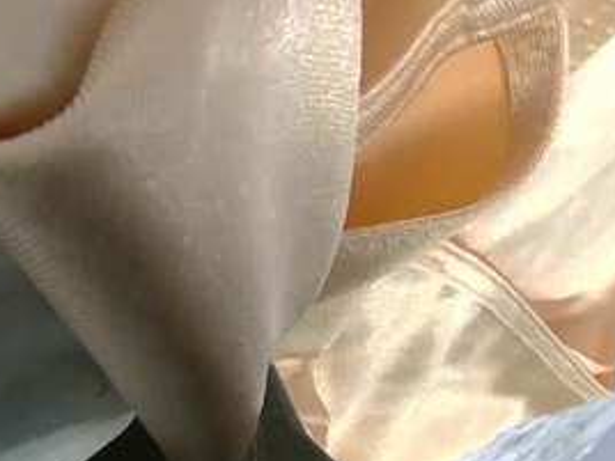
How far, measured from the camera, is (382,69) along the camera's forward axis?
0.403ft

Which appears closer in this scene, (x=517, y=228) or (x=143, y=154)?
(x=143, y=154)

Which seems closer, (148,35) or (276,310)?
(148,35)

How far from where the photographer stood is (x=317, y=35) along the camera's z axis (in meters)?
0.087

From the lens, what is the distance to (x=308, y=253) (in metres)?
0.110

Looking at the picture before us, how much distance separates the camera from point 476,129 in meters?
0.146

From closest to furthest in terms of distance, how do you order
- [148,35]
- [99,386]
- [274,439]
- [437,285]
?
1. [148,35]
2. [274,439]
3. [99,386]
4. [437,285]

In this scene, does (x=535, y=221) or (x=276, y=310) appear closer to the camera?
(x=276, y=310)

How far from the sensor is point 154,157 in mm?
78

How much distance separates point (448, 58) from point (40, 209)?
0.243ft

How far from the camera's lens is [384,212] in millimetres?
142

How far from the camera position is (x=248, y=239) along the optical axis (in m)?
0.095

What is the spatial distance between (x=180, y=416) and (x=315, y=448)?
16 mm

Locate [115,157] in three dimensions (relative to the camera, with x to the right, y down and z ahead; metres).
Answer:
(-0.016, -0.006, 0.075)

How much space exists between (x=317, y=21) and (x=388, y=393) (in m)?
0.138

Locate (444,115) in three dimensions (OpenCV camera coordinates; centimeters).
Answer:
(2.1, -1.8, 14.2)

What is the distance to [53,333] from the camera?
0.116 metres

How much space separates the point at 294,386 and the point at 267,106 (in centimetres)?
9.1

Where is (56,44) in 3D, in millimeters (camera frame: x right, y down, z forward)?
(-21, -15, 74)

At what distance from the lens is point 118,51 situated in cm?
7.4

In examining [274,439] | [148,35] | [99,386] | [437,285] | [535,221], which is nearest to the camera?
[148,35]

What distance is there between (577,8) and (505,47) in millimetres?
17
